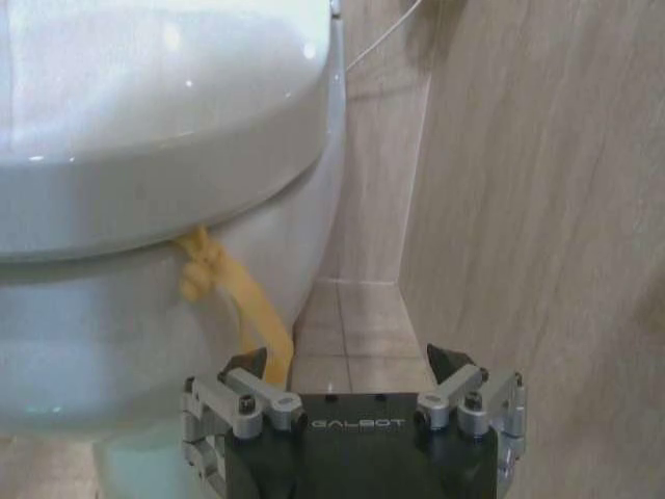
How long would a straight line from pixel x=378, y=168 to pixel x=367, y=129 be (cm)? A string stretched from pixel x=378, y=168 to pixel x=367, y=129 would measure 8.1 centimeters.
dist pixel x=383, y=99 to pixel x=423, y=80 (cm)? The distance of pixel x=383, y=99 from pixel x=423, y=80 is about 9.9 centimeters.
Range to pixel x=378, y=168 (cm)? In camera coordinates, pixel x=378, y=168 has a depth of 86.3 centimeters.
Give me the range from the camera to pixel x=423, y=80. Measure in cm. Pixel x=423, y=80 sits 80.7 centimeters from the camera.
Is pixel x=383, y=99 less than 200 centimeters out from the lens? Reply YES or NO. YES
